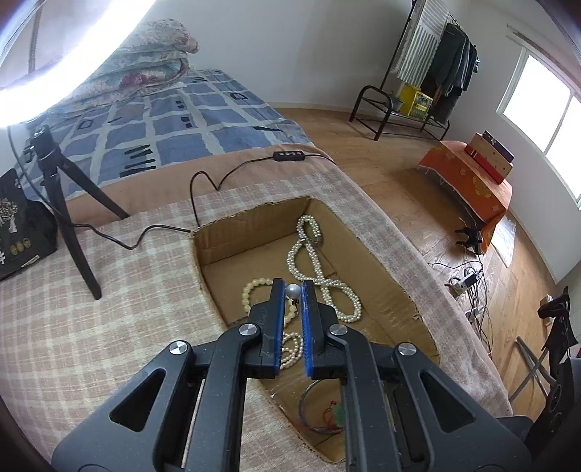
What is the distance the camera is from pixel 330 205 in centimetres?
37.9

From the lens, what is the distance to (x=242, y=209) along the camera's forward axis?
32.4 centimetres

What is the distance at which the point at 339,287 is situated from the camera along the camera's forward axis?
0.864 ft

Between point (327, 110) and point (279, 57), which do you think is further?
point (327, 110)

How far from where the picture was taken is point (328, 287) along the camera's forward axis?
0.886 feet

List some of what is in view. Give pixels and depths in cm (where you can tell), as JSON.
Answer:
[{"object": "cardboard box", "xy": [254, 214], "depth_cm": 25.2}, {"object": "pearl stud", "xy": [292, 291]}, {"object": "plaid blanket", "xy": [91, 327]}]

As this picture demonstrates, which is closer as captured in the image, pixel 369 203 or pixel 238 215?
pixel 238 215

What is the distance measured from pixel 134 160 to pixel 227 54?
1141 millimetres

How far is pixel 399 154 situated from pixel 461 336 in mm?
1568

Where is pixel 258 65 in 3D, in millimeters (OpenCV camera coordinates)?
(-218, -1087, 1187)

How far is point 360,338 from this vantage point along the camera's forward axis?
73mm

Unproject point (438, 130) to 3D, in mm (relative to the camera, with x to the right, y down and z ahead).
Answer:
(1979, -1324, 2312)

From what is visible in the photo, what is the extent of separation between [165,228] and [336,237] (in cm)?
22.9

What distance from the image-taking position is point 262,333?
0.258 ft

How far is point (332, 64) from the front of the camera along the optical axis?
1.407 m

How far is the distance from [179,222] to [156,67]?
76.8 cm

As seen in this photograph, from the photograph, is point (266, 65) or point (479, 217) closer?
point (479, 217)

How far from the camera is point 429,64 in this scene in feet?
4.118
